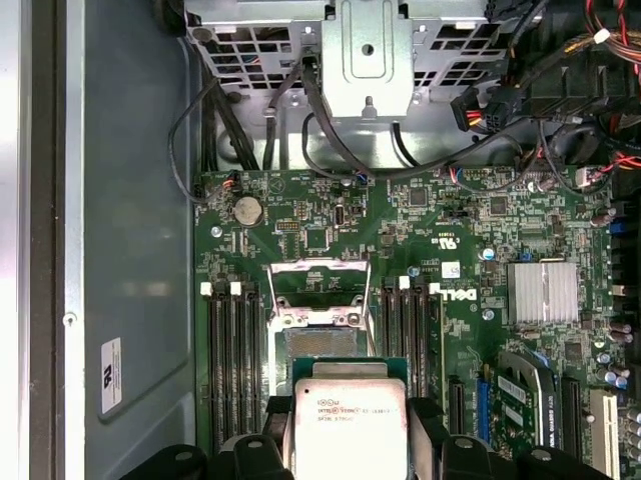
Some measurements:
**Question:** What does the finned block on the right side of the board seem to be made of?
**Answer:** It seems to be made of metal.

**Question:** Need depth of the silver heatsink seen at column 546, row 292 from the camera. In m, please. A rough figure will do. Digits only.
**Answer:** 0.27

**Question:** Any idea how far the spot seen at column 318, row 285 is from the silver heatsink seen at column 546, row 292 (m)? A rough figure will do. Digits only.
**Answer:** 0.16

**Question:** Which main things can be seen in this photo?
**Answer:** Circuit board, processor, gripper, memory slots, heatsink, cables, metal case

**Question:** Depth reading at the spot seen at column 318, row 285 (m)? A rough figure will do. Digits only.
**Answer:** 0.29

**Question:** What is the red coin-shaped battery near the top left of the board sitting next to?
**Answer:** The coin-shaped battery isn't red; it is silvery, and it sits near some small chips and connectors on the board.

